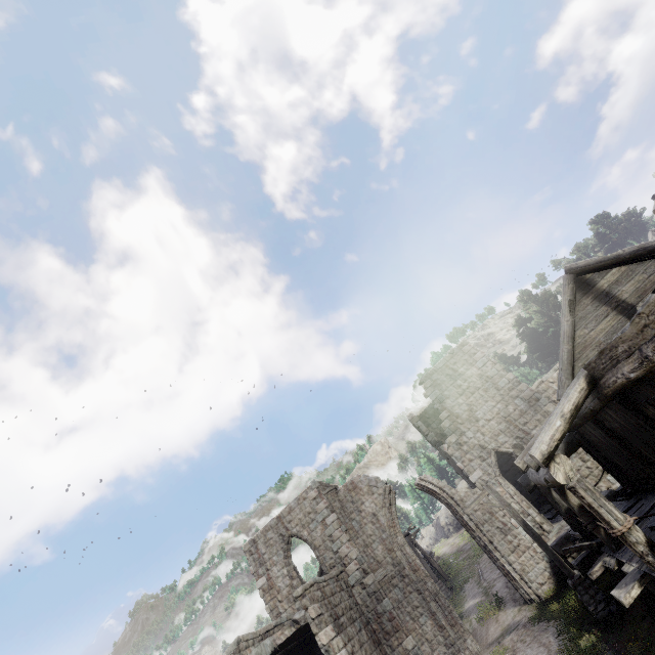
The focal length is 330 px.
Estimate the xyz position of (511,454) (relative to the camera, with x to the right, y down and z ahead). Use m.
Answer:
(9.84, 6.83, 17.55)

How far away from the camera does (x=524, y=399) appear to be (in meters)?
18.5

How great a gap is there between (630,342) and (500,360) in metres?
64.8

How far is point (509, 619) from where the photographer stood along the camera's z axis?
14961 mm

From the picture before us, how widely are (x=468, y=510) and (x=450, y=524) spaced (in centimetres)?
5343

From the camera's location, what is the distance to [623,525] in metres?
6.43

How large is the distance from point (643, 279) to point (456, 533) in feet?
172

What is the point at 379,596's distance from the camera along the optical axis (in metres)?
16.3

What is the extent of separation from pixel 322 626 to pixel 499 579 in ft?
42.9

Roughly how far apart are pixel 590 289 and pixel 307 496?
58.9 feet

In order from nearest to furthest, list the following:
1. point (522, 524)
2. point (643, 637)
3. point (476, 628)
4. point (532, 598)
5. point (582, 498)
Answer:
point (582, 498) → point (643, 637) → point (522, 524) → point (532, 598) → point (476, 628)

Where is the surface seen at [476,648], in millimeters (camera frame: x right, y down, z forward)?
(6657, 14343, 14641)

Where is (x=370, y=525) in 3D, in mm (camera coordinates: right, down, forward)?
(2430, 11064, 18297)

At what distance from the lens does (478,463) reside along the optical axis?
58.5 feet

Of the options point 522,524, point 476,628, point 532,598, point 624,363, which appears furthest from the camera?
point 476,628

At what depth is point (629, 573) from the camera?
22.5 ft

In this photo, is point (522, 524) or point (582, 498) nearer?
point (582, 498)

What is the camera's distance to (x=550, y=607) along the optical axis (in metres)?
13.2

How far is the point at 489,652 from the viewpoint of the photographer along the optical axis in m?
14.3

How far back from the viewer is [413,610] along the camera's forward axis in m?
15.9

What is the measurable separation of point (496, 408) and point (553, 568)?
24.3 feet

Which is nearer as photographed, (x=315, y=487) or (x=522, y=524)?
(x=522, y=524)

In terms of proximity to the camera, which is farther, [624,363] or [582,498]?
[582,498]
